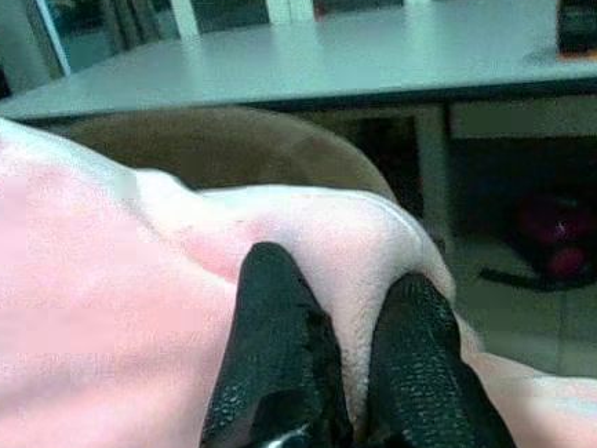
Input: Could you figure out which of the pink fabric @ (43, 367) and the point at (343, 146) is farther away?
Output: That's the point at (343, 146).
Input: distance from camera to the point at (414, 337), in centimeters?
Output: The depth is 6.8 centimeters.
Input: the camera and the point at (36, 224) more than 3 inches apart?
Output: Yes
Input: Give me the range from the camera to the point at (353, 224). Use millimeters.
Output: The depth is 85 millimeters.
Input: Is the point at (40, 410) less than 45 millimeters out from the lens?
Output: No
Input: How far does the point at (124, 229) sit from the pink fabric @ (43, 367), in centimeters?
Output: ~3.3 centimeters
